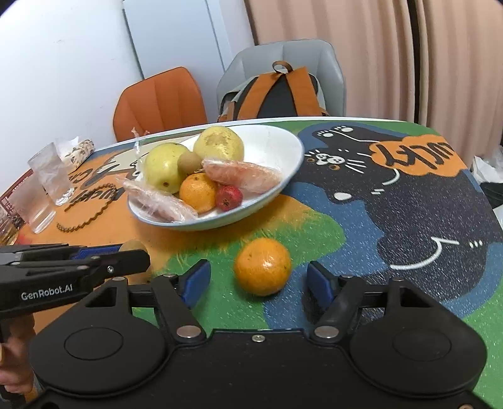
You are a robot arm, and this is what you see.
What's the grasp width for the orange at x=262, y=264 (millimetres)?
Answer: I'd say 37 mm.
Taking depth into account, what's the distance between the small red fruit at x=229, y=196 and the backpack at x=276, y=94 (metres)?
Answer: That's roughly 0.554 m.
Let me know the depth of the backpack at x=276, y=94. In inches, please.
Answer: Looks like 25.7 in.
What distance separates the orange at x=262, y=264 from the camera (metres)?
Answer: About 0.145 m from the camera.
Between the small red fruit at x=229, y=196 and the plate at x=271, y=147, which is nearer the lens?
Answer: Going with the small red fruit.
